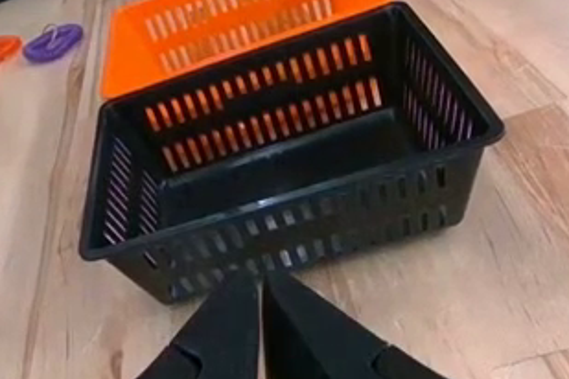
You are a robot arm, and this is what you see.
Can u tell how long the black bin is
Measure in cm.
around 15.4 cm

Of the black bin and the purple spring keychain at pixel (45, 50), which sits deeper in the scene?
the purple spring keychain

